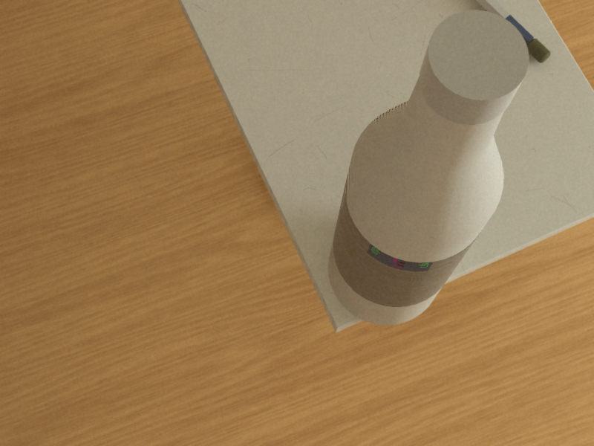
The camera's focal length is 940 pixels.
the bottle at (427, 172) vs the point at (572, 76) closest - The bottle at (427, 172).
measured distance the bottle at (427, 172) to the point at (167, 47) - 15.8 inches.
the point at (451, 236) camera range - 13.9 inches.
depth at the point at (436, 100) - 11.1 inches.
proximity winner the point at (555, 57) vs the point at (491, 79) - The point at (491, 79).
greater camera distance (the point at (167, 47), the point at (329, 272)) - The point at (167, 47).
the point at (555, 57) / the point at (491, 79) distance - 11.3 inches.
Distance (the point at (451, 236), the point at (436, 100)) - 3.2 inches.
